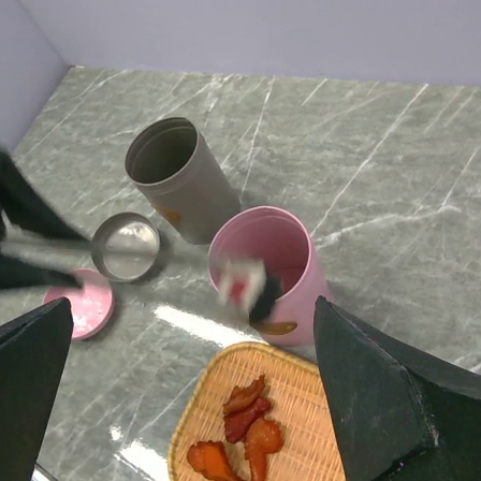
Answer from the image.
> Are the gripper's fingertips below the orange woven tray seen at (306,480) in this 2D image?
No.
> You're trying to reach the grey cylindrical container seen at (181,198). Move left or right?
Left.
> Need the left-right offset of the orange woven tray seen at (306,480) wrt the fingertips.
10.9cm to the right.
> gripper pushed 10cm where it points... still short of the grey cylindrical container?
Yes.
